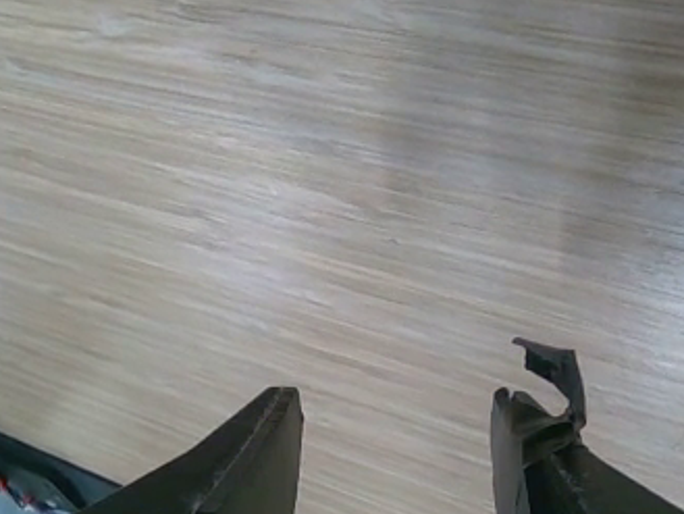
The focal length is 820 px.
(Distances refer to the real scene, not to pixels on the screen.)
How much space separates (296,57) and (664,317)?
0.286 ft

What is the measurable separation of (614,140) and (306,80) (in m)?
0.059

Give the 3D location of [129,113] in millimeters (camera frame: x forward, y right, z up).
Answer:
(194, -48, 33)

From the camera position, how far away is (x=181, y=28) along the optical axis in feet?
0.535

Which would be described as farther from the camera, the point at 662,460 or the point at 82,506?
the point at 82,506

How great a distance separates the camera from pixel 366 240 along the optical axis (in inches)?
7.34

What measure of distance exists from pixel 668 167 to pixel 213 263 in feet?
0.439

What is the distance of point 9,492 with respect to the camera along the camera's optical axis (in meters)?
0.589

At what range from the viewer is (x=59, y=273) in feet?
0.938

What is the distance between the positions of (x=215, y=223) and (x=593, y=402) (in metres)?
0.105

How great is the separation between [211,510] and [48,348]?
291 mm

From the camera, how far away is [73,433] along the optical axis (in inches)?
17.70

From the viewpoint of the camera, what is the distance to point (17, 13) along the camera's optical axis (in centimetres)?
18.6

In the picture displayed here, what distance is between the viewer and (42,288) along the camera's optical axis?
0.996 ft

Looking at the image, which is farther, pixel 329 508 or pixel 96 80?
pixel 329 508

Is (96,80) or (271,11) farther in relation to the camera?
(96,80)

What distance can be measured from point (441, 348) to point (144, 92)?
0.093 meters

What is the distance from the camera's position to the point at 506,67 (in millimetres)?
132

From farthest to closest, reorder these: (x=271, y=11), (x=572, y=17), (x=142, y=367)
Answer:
(x=142, y=367) → (x=271, y=11) → (x=572, y=17)

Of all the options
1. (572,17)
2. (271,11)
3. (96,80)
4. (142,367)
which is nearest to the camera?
(572,17)

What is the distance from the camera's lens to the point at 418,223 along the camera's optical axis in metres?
0.173

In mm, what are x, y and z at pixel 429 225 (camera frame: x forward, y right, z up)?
(172, 19, 6)

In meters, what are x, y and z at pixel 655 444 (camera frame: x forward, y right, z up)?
(0.192, 0.077, -0.046)
